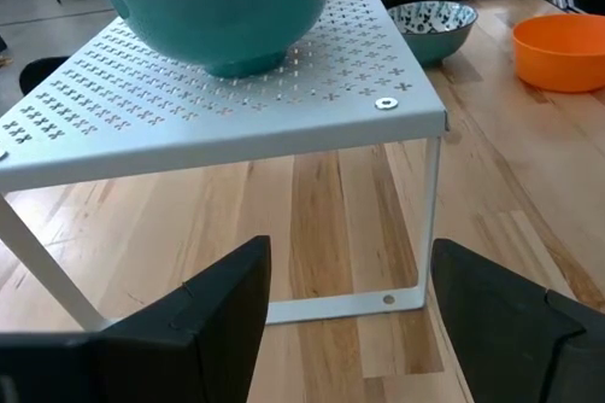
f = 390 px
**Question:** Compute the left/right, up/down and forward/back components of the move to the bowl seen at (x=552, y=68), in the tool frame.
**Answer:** 219 millimetres to the right, 38 millimetres up, 313 millimetres forward

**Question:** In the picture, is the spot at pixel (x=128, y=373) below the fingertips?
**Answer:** yes

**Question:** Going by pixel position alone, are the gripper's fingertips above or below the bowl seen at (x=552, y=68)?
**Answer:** below

